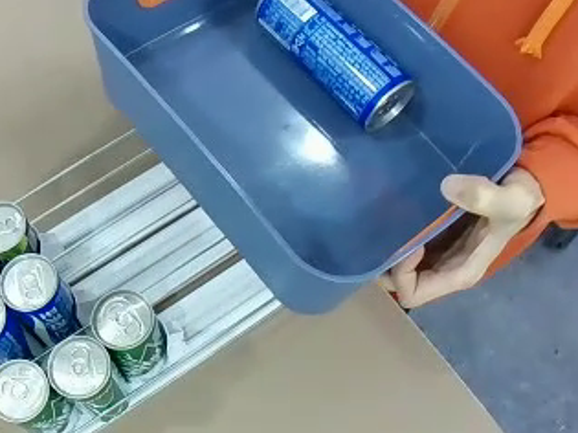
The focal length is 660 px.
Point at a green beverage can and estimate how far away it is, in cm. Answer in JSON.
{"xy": [125, 321], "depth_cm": 53.3}
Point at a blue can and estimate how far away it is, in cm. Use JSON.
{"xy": [342, 59], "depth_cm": 45.9}
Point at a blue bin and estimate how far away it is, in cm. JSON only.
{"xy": [322, 202], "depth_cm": 47.5}
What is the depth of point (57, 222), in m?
0.719
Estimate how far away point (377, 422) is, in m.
0.634
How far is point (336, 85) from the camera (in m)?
0.468
